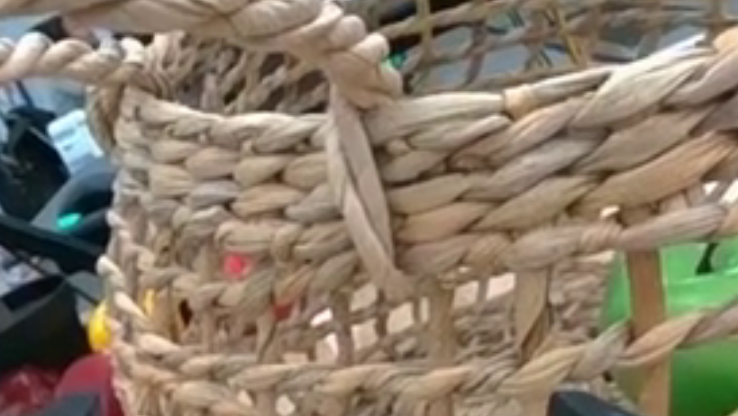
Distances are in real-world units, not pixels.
Q1. Distance from the spot at 44,349 to the spot at 320,152?
A1. around 20.6 inches

Q2. Where along the depth axis is the spot at 317,274, counting from the camera?
A2. around 7.8 inches

Q3. Report the depth value at the spot at 320,152.
A3. around 7.4 inches

Q4. Work out which of the spot at 44,349 and the spot at 341,163 is closer to the camera.
A4. the spot at 341,163

Q5. In terms of distance to the camera, which is greater: the spot at 14,249 or the spot at 323,190?
A5. the spot at 14,249

